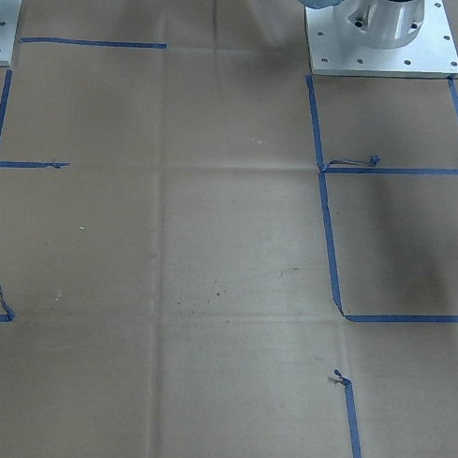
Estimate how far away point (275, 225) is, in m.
0.94
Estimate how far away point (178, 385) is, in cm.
80.8
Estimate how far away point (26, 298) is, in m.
0.86
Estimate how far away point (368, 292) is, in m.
0.89
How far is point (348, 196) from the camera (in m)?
0.96
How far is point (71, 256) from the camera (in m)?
0.89
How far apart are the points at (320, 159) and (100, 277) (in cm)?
37.6
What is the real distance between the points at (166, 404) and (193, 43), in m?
0.60
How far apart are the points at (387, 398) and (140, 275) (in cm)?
35.6
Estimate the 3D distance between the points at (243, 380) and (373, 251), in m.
0.26
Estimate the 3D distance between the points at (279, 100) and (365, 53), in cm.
17.8
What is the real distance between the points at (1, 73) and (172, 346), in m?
0.54
